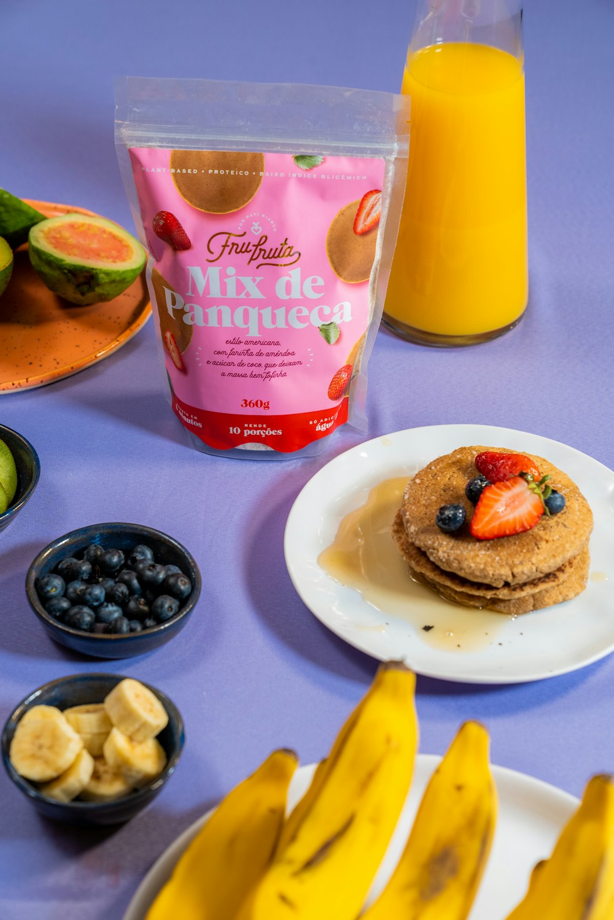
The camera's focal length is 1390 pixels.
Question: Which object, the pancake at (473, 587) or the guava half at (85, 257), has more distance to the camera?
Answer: The guava half.

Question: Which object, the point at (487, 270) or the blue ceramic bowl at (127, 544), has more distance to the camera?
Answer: The point at (487, 270).

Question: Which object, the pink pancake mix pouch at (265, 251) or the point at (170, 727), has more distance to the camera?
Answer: The pink pancake mix pouch at (265, 251).

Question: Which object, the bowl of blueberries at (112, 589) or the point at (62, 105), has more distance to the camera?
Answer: The point at (62, 105).

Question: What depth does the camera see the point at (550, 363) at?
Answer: 0.964 m.

